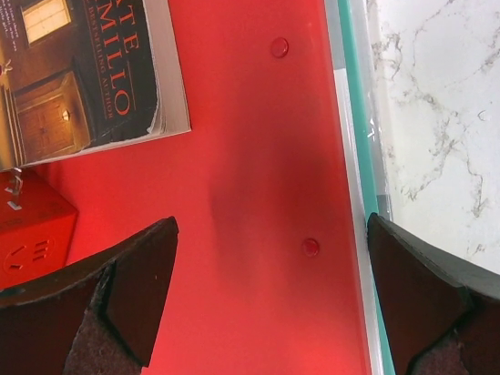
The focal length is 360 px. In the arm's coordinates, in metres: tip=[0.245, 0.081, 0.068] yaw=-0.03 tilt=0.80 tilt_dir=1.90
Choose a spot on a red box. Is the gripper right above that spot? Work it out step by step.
Red box: pixel (24, 243)
Spot straight below the gripper: (282, 216)
Error right in the picture ≈ -0.164 m
Error up in the picture ≈ -0.028 m
Picture right, in the arm's axes = (cos(yaw), sin(yaw)) = (cos(-0.03), sin(-0.03)) = (1.000, -0.030)
Picture up, in the arm's axes = (-sin(yaw), cos(yaw)) = (0.030, 1.000)
Move = error right × picture right + error up × picture up = -0.164 × (1.000, -0.030) + (-0.028) × (0.030, 1.000) = (-0.165, -0.023) m
Goal = tip + move = (0.245, 0.081) + (-0.165, -0.023) = (0.080, 0.058) m
Length of the move = √((-0.165)² + (-0.023)²) = 0.167 m
Lined up (within 0.02 m)? 0.167 ≥ 0.02, so no
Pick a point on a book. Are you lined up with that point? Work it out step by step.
Book: pixel (80, 76)
Spot straight below the gripper: (282, 216)
Error right in the picture ≈ -0.113 m
Error up in the picture ≈ 0.069 m
Picture right, in the arm's axes = (cos(yaw), sin(yaw)) = (cos(-0.03), sin(-0.03)) = (1.000, -0.030)
Picture up, in the arm's axes = (-sin(yaw), cos(yaw)) = (0.030, 1.000)
Move = error right × picture right + error up × picture up = -0.113 × (1.000, -0.030) + 0.069 × (0.030, 1.000) = (-0.111, 0.072) m
Goal = tip + move = (0.245, 0.081) + (-0.111, 0.072) = (0.134, 0.153) m
Length of the move = √((-0.111)² + 0.072²) = 0.132 m
Lined up (within 0.02 m)? 0.132 ≥ 0.02, so no
